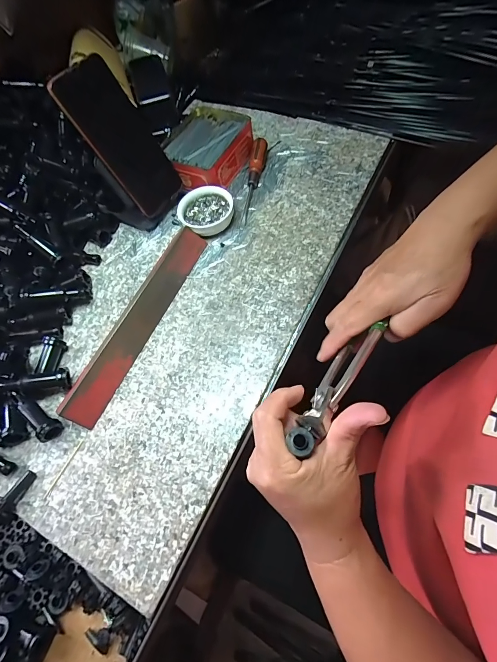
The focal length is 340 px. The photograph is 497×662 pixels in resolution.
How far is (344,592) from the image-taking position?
0.745ft

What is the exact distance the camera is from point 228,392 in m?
0.351

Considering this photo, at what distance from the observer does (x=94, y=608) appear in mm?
296

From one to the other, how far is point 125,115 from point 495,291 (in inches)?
56.83

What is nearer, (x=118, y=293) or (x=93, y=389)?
(x=93, y=389)

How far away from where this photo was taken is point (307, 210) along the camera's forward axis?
1.501ft

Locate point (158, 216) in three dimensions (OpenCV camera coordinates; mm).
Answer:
(-125, -160, 474)

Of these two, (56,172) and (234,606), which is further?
(234,606)

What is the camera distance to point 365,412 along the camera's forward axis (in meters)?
0.204

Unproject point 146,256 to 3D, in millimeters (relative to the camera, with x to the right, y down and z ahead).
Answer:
(-138, -100, 457)

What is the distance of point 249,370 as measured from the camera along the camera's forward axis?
36.0 cm

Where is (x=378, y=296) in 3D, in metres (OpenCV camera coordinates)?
(0.105, -0.028, 0.275)

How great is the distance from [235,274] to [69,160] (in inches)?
12.39

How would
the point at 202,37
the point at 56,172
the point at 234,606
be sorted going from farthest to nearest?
the point at 234,606 > the point at 202,37 > the point at 56,172

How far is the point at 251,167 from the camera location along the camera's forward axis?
0.487 meters

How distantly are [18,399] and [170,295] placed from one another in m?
0.195

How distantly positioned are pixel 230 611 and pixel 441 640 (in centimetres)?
86.0

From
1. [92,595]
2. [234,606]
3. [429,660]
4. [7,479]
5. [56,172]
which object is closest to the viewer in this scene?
[429,660]

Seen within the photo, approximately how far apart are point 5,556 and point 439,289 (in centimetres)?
44.3

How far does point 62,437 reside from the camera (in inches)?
13.96

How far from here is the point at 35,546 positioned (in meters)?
0.321

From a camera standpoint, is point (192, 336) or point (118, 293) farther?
point (118, 293)

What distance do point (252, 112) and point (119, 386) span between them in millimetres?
505
